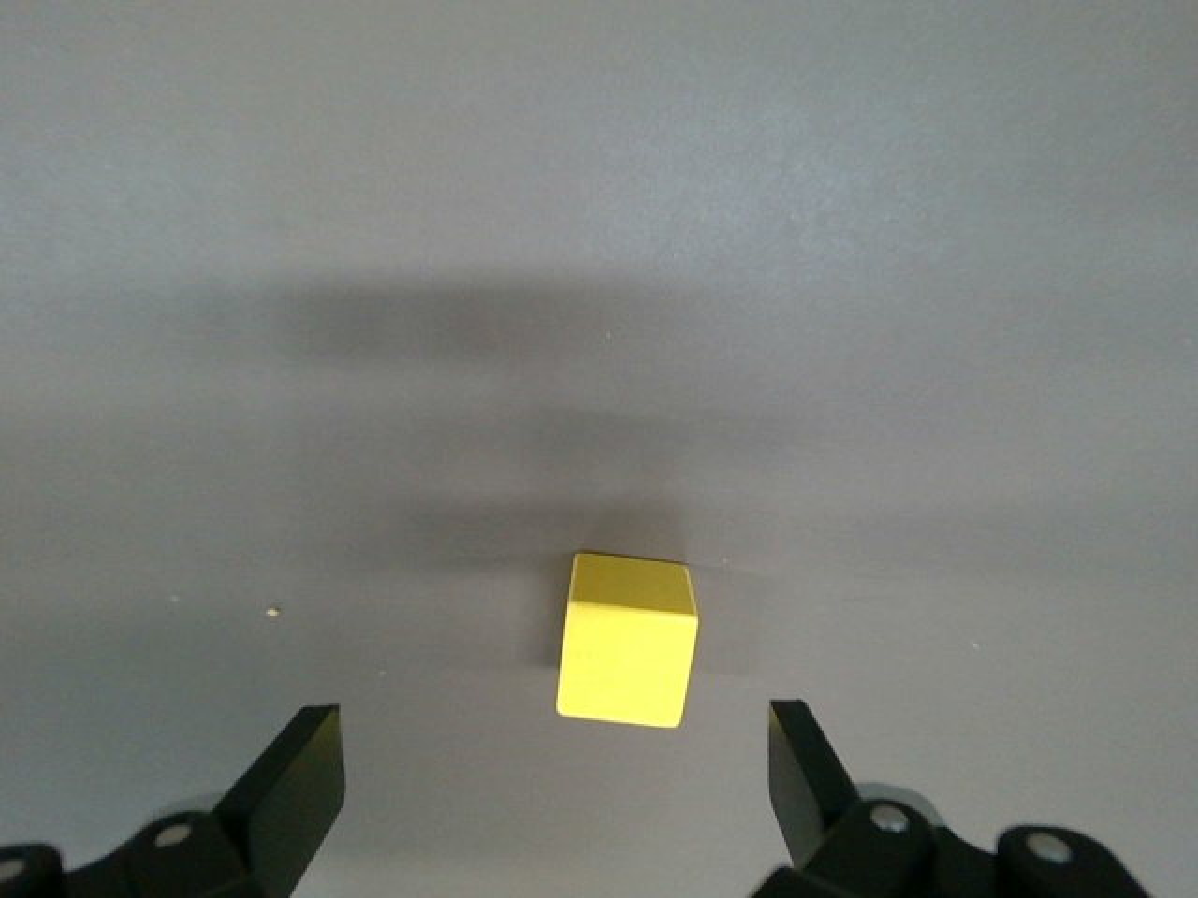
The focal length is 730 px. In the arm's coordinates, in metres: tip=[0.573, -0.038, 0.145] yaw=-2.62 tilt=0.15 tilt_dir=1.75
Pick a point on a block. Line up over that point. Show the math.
Block: pixel (629, 640)
Going straight down, the gripper lands at: (591, 503)
Gap right in the image: about 0.016 m
Gap up in the image: about -0.038 m
Image right, in the arm's axes = (cos(yaw), sin(yaw)) = (cos(-2.62), sin(-2.62)) = (-0.867, -0.498)
Image up, in the arm's axes = (-sin(yaw), cos(yaw)) = (0.498, -0.867)
Move = gap right * image right + gap up * image up = 0.016 * (-0.867, -0.498) + (-0.038) * (0.498, -0.867) = (-0.033, 0.025) m
New position = tip + move = (0.573, -0.038) + (-0.033, 0.025) = (0.540, -0.013) m
Length of the move = sqrt((-0.033)^2 + 0.025^2) = 0.041 m
Already lined up (within 0.02 m)? 0.041 >= 0.02, so no
